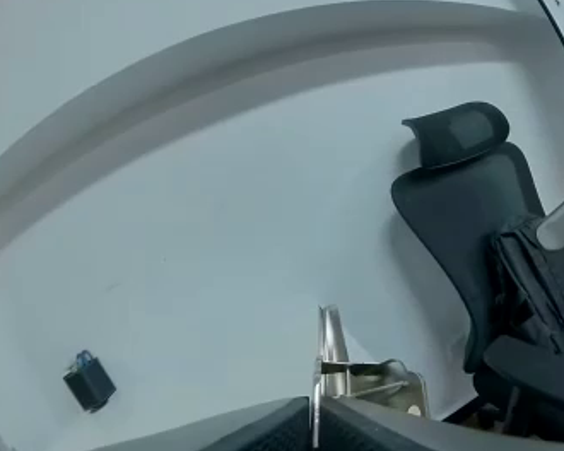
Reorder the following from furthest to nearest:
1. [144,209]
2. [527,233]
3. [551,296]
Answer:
[144,209]
[527,233]
[551,296]

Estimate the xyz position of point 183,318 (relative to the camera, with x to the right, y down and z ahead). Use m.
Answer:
(-0.311, 0.280, 0.748)

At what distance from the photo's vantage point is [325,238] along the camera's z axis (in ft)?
2.616

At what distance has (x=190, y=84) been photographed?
81.4cm

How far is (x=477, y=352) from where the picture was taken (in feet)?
1.853

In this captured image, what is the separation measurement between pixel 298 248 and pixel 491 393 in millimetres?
768

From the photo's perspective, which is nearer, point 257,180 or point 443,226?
point 443,226

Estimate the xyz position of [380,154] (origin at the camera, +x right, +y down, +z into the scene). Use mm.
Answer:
(323, -246, 833)

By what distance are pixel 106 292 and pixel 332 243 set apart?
0.745 m

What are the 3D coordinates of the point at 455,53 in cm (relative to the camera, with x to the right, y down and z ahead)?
(71.0, -77.8, 90.2)

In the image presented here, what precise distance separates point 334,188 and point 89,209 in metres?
0.793

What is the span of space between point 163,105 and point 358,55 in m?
0.686

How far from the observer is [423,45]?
89.1cm

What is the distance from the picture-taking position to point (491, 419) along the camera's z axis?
2.401 feet

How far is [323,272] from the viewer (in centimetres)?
78.8

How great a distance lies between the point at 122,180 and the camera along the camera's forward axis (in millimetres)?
780

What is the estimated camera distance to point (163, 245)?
767 mm

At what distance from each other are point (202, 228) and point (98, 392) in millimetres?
638

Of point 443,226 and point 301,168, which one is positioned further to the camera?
point 301,168

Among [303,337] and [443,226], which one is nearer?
[443,226]

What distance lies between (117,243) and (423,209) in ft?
3.066

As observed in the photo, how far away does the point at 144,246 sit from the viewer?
764mm

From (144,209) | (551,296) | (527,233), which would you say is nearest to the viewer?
(551,296)
